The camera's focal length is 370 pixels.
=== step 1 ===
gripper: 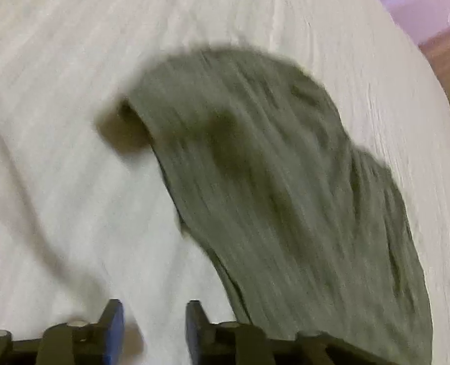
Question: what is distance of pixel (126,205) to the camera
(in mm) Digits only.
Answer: 209

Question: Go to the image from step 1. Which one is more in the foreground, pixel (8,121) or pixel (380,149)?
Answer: pixel (8,121)

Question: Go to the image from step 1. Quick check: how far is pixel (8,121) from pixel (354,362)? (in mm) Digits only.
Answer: 196

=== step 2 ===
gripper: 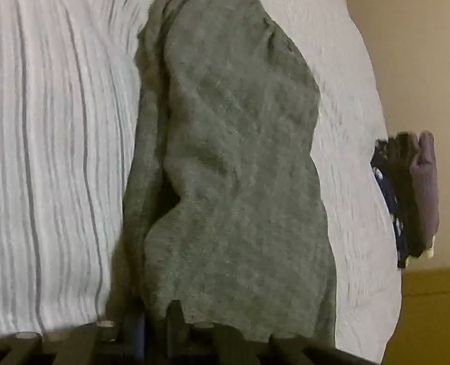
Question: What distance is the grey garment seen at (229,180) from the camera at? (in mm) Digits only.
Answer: 196

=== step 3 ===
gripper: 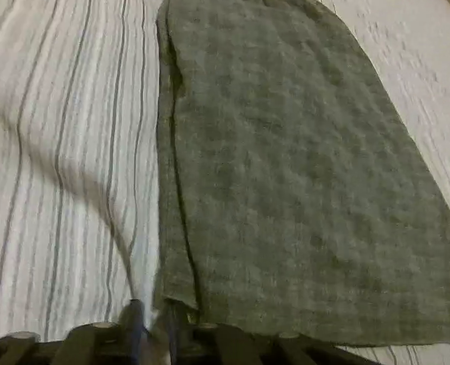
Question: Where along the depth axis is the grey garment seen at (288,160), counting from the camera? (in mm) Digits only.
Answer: 209

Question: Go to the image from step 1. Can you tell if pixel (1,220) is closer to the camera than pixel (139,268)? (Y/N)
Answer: Y.

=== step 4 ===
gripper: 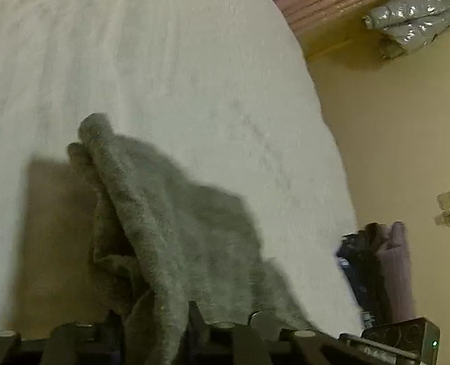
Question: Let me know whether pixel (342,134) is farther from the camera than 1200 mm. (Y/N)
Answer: Y.

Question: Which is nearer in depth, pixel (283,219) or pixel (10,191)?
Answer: pixel (10,191)

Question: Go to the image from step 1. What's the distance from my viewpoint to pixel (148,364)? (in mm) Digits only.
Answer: 180

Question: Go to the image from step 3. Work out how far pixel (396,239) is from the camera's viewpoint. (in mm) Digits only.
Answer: 225

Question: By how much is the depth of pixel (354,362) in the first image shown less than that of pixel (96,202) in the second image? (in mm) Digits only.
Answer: 64

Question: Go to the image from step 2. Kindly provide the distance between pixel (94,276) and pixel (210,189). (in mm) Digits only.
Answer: 73

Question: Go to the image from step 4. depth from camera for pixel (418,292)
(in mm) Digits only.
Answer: 1777

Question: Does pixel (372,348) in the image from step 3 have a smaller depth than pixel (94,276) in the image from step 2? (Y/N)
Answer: N.

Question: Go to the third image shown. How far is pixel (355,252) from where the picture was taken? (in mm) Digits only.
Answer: 203

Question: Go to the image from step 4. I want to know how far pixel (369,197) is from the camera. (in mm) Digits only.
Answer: 2126

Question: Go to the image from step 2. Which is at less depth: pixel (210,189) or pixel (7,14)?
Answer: pixel (7,14)

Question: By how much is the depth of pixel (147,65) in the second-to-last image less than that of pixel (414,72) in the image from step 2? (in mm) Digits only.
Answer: 1741

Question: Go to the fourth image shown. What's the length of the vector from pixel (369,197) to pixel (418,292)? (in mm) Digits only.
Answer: 642

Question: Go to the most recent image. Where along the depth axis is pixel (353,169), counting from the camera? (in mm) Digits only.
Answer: 2241

